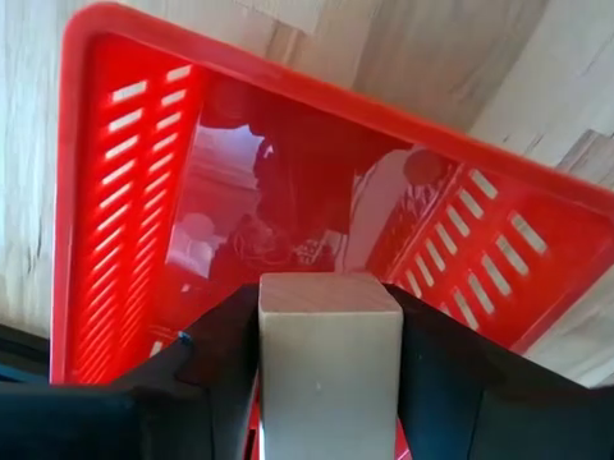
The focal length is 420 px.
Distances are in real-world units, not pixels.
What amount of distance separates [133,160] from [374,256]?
0.302 feet

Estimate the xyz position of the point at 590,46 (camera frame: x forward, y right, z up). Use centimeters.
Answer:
(12.1, 8.0, 5.2)

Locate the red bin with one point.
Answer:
(131, 243)

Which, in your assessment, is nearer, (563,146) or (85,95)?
(85,95)

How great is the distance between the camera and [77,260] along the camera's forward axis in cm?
9.8

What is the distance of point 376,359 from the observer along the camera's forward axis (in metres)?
0.085

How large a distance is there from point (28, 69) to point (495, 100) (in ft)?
0.489

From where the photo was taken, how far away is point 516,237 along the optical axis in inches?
4.18

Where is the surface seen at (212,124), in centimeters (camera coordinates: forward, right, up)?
(13.4, -3.1, 3.4)

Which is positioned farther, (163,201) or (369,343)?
(163,201)

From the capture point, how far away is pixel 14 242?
167 mm

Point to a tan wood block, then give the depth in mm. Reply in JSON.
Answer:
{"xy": [330, 352], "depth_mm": 84}

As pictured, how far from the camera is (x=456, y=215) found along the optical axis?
137 millimetres

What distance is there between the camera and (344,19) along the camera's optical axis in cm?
11.9

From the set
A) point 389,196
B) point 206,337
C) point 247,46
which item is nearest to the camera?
point 206,337

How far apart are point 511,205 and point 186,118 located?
0.317 feet

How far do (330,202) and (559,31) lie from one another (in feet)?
0.270

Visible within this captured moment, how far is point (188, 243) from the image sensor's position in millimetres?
161

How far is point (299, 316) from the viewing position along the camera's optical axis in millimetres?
82
